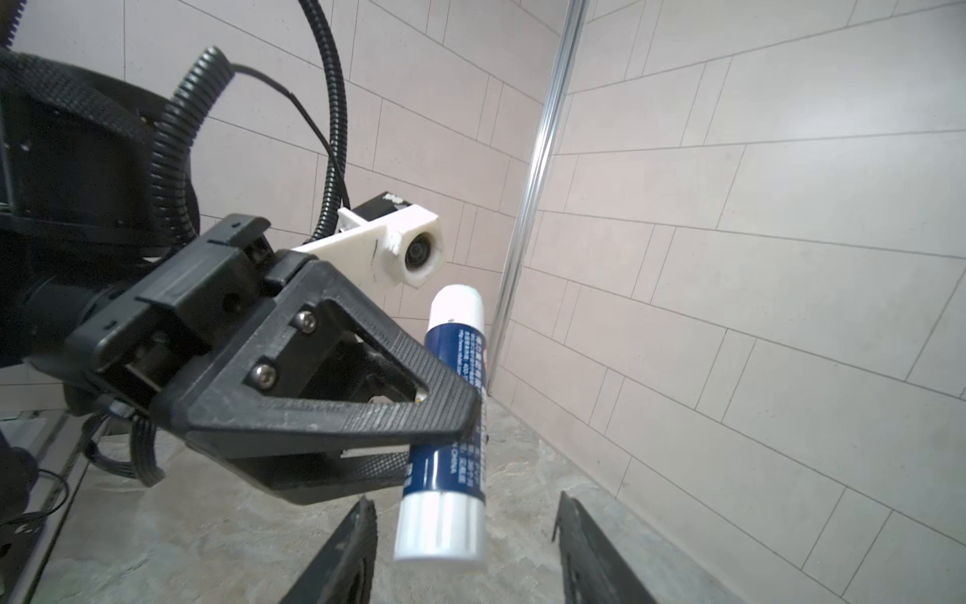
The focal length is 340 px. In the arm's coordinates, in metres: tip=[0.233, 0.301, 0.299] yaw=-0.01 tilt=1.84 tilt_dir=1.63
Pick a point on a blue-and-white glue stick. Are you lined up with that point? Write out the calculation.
Blue-and-white glue stick: pixel (440, 533)
Going straight down, the gripper lands at: (461, 520)
Gap right in the image ≈ -0.005 m
Gap up in the image ≈ -0.006 m
Image right, in the arm's axes = (cos(yaw), sin(yaw)) = (cos(-0.01), sin(-0.01)) = (1.000, -0.010)
Image up, in the arm's axes = (-sin(yaw), cos(yaw)) = (0.010, 1.000)
Move = gap right * image right + gap up * image up = -0.005 * (1.000, -0.010) + (-0.006) * (0.010, 1.000) = (-0.005, -0.006) m
New position = tip + move = (0.233, 0.301) + (-0.005, -0.006) = (0.228, 0.295) m
Distance to move = sqrt((-0.005)^2 + (-0.006)^2) = 0.008 m
Lined up (within 0.02 m)? 0.008 < 0.02, so yes
